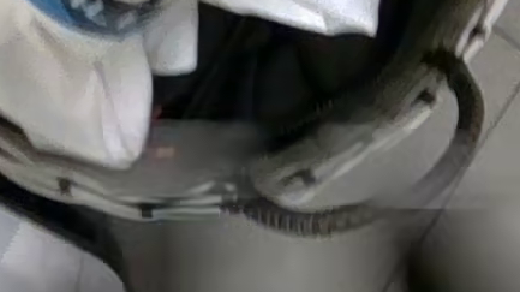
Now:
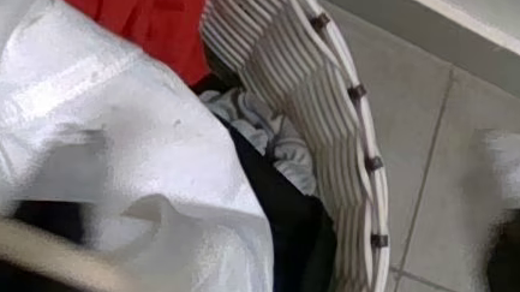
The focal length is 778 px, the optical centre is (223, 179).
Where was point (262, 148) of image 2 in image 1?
out of view
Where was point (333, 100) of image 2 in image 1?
out of view
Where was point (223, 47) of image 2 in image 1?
out of view
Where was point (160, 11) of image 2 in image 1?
out of view
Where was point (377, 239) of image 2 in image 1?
out of view
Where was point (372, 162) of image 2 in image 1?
out of view
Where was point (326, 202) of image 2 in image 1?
out of view
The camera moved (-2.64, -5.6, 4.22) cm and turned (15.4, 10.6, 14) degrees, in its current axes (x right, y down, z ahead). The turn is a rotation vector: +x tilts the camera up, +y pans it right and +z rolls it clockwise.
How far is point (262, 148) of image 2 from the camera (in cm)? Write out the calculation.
In image 1: out of view, so can't triangulate
Depth ≈ 47.0 cm
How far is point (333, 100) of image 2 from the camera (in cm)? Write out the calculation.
In image 1: out of view, so can't triangulate
Depth ≈ 42.0 cm
